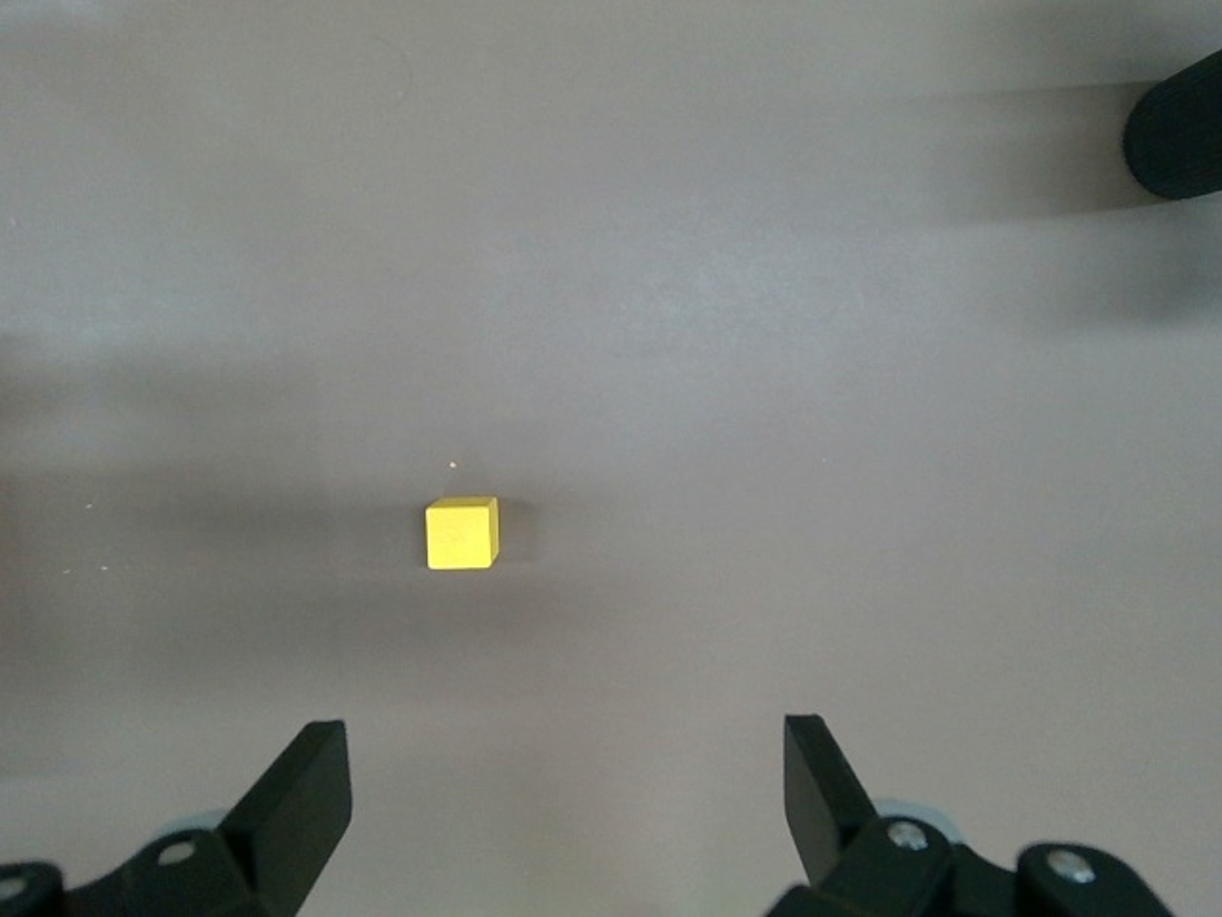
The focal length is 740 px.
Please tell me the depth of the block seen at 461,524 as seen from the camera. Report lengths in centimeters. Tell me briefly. The camera sees the block seen at 461,524 at a depth of 56.5 cm.
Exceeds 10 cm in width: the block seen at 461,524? no
